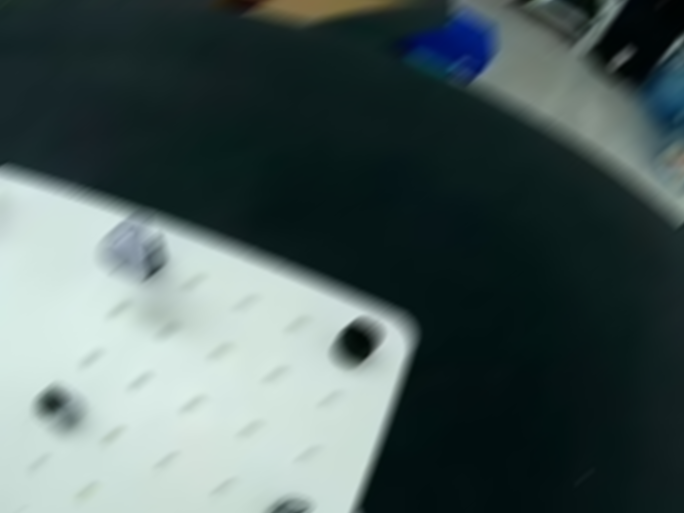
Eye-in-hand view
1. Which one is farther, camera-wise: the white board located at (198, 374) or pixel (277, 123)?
pixel (277, 123)
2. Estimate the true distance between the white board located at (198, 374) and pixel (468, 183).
15.9 cm
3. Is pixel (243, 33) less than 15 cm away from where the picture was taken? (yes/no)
no
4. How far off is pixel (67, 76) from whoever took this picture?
22.0 cm
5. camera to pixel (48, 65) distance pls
22.5 cm
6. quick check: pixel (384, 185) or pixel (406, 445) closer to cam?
pixel (406, 445)
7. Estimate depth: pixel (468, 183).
22.3 cm
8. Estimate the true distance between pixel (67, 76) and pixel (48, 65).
2.6 cm
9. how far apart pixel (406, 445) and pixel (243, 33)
25.5 cm
